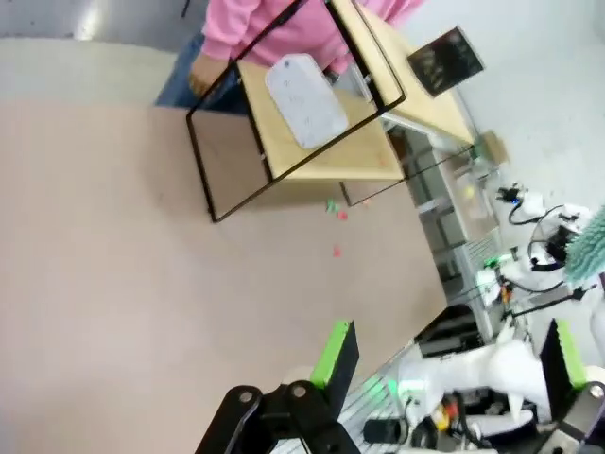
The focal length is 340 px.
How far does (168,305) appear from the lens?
451mm

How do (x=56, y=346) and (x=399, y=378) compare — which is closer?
(x=56, y=346)

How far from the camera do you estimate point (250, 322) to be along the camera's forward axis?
0.574 metres

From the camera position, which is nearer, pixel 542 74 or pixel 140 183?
pixel 140 183

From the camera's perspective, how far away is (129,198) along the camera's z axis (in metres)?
0.457

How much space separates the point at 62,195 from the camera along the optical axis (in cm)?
37.0

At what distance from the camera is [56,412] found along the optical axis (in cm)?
27.0

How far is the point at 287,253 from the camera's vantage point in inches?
28.91

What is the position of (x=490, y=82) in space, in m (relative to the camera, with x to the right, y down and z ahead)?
(1.637, -1.465, 2.555)

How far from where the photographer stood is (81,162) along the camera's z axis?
408 millimetres

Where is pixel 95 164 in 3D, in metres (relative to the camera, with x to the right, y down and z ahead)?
(-0.315, -0.119, 0.427)

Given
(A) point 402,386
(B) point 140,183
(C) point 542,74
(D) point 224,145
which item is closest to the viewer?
(B) point 140,183

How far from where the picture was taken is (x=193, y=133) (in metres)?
0.596

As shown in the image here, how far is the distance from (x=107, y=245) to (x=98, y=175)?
11.0 centimetres

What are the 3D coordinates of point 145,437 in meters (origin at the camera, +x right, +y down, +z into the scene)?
(-0.203, 0.238, 0.342)

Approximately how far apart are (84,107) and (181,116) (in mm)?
204

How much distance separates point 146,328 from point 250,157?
1.500 ft

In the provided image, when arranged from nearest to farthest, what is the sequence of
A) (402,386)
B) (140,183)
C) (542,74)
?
(140,183) < (402,386) < (542,74)

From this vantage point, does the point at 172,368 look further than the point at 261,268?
No

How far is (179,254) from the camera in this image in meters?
0.499

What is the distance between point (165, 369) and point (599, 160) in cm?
340.5

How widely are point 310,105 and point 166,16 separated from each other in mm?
1967

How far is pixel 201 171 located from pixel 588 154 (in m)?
3.193
